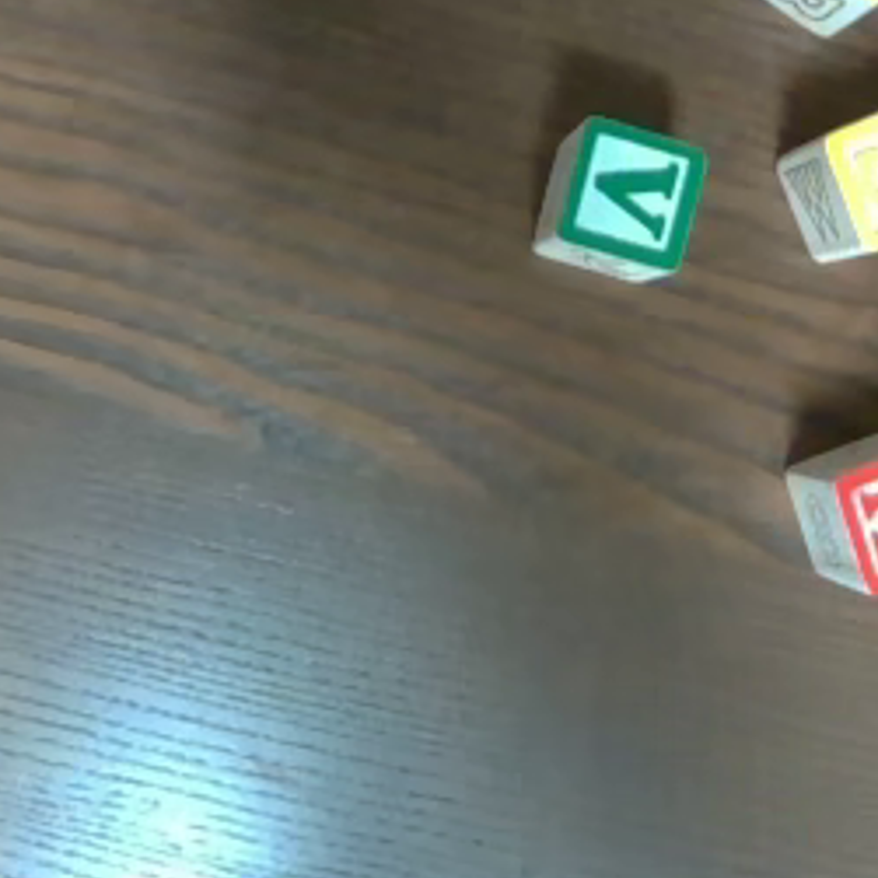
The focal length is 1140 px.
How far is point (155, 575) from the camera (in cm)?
28.6
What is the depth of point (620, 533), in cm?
29.5
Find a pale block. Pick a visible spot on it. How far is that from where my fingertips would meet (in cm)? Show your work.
Where the fingertips would meet: pixel (406, 790), depth ≈ 9.5 cm
Pale block: pixel (624, 194), depth ≈ 26.3 cm
Ahead = object depth - fingertip depth = 26.3 - 9.5 = 16.8 cm
Right of the fingertips ≈ 4.9 cm
Down from the fingertips ≈ -7.9 cm
Straight-line distance = √(ahead² + right² + down²) = √(16.8² + 4.9² + (-7.9)²) = 19.2 cm
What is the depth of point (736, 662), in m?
0.30
